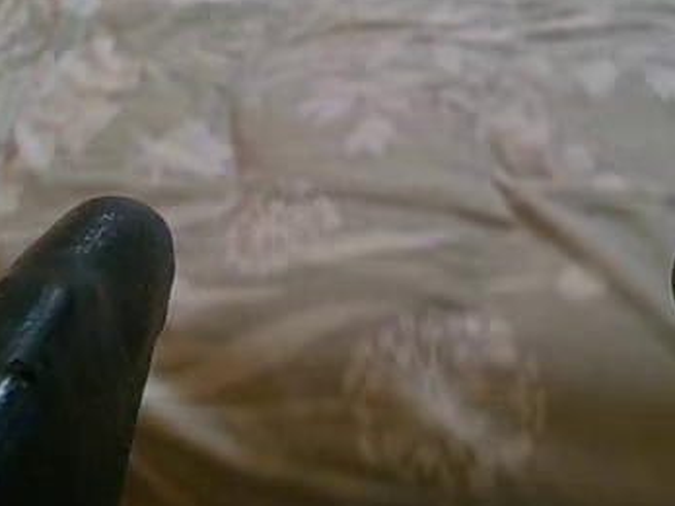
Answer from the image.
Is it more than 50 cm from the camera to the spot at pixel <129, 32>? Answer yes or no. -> No.
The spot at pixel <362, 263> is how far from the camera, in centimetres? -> 28 cm.
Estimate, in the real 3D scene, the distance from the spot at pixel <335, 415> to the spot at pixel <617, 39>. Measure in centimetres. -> 20 cm.
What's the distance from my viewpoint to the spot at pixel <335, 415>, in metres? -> 0.27 m.
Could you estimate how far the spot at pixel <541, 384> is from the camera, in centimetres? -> 26 cm.
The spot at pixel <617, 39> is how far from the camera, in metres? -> 0.34 m.
